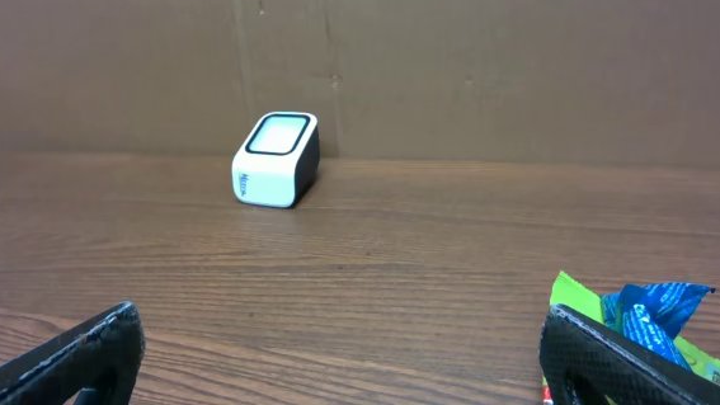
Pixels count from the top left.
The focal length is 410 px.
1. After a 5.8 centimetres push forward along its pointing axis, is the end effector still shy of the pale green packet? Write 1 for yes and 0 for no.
1
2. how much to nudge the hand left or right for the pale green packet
right 15.3 centimetres
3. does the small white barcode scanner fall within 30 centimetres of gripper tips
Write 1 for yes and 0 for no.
0
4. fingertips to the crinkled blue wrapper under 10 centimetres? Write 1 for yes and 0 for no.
0
